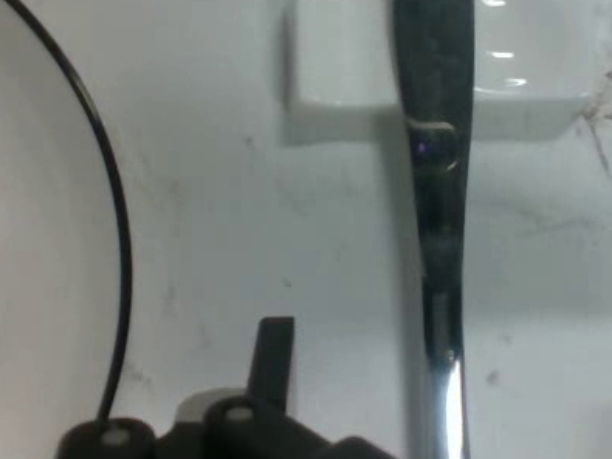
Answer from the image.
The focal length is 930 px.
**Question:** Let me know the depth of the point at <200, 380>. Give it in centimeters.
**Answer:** roughly 22.6 centimeters

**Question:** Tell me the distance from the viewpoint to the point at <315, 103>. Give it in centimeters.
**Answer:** roughly 21.3 centimeters

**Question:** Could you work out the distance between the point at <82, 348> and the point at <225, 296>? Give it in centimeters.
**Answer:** roughly 3.4 centimeters

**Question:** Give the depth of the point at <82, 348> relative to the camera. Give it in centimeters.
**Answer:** roughly 22.1 centimeters

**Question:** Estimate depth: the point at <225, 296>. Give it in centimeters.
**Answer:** roughly 22.6 centimeters

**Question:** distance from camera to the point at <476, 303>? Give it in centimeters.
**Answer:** roughly 22.6 centimeters

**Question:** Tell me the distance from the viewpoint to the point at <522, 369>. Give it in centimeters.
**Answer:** roughly 22.6 centimeters

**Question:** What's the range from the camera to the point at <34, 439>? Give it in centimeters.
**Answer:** roughly 22.1 centimeters

